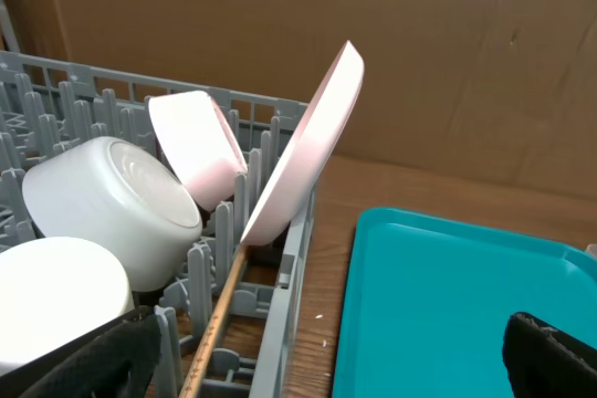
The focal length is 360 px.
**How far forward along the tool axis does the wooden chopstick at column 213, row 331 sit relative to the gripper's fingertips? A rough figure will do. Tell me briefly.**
Roughly 0.10 m ahead of the tips.

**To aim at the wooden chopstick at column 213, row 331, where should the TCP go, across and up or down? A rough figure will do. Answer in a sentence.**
Slide 0.08 m left and 0.10 m down.

